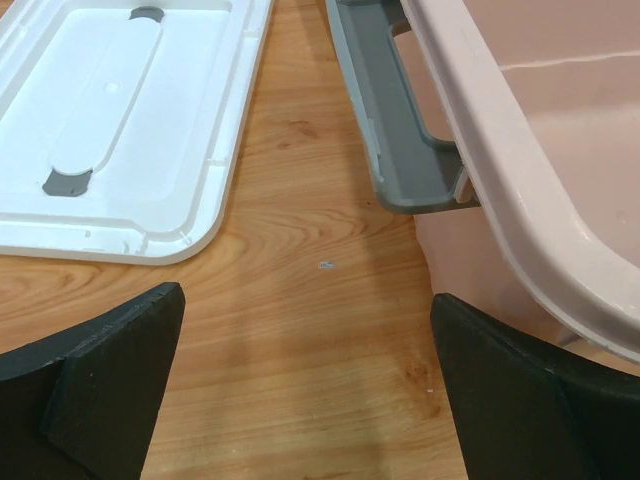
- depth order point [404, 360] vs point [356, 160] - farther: point [356, 160]
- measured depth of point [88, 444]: 8.7 centimeters
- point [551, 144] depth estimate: 28.1 centimeters
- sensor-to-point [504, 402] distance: 9.6 centimeters
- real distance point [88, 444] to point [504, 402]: 8.9 centimeters
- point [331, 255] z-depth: 24.6 centimeters
